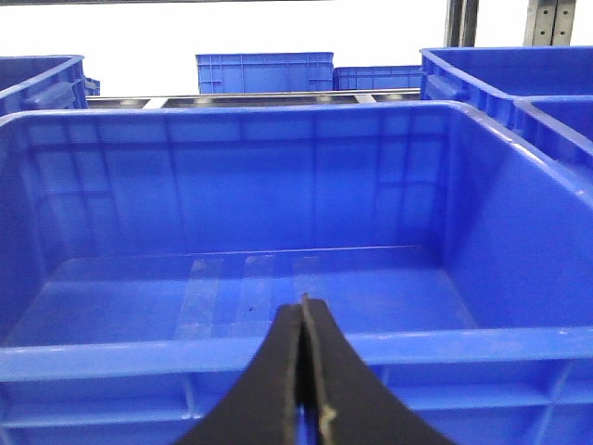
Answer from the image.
Question: the point at (391, 406) or the box at (140, 356) nearer to camera
Answer: point at (391, 406)

Question: Could you tell me how far apart the box at (140, 356) and the point at (478, 415) really are in mm?
Answer: 139

Question: What is the distance between the point at (492, 141) and the point at (258, 254), measured point to point in mm?
Answer: 249

Question: How much distance separates the camera from the point at (11, 140) in mm?
Answer: 396

Question: how far behind the point at (158, 138), depth-wise, is the point at (345, 87) in mm?
Answer: 970

Question: Which sits closer to the camera, the point at (492, 141) or the point at (258, 254), in this frame?
Answer: point at (492, 141)

Question: From the camera, how far is the point at (478, 415) in mm?
Answer: 192

